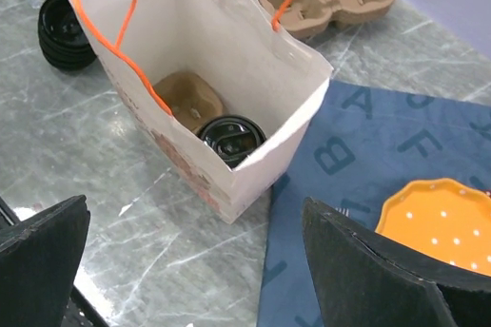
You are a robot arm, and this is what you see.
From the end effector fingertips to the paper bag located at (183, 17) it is 34 cm.
